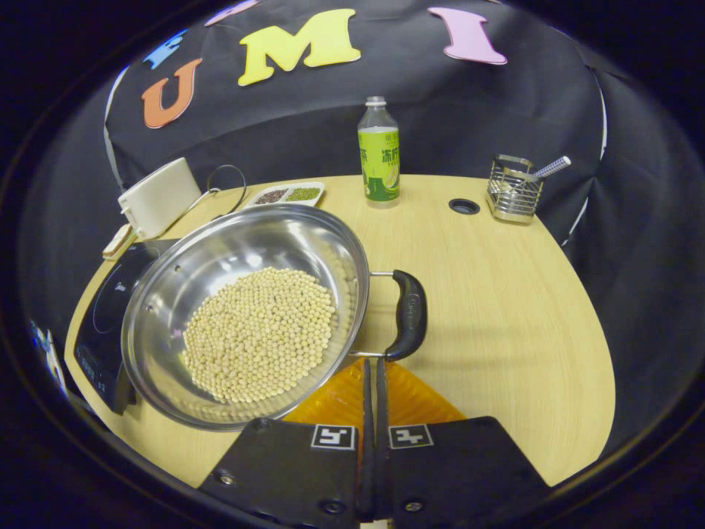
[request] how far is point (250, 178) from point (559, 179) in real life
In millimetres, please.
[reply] ~973 millimetres
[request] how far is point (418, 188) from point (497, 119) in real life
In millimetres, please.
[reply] ~361 millimetres
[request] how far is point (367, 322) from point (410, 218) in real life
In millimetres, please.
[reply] ~211 millimetres
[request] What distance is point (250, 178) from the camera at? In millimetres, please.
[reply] ~660 millimetres
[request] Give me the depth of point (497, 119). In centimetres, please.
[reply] ~41.9 centimetres
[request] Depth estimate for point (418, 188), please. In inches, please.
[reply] ~17.2 inches
